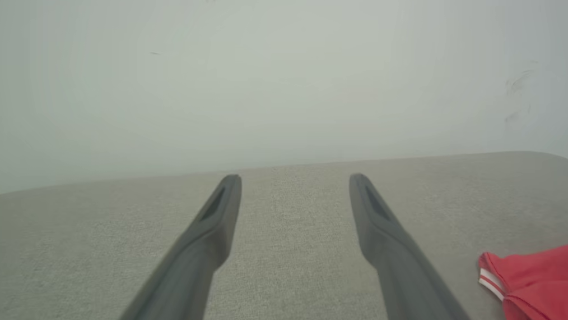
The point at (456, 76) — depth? Approximately 0.615 m
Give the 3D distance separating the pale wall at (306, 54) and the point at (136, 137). Approximately 0.380 m
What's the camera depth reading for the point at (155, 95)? Approximately 0.544 m
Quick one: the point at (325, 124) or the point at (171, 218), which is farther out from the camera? The point at (325, 124)
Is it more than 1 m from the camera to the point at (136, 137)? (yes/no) No
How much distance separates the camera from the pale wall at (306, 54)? Approximately 0.547 m
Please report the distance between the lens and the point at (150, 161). Approximately 0.603 m
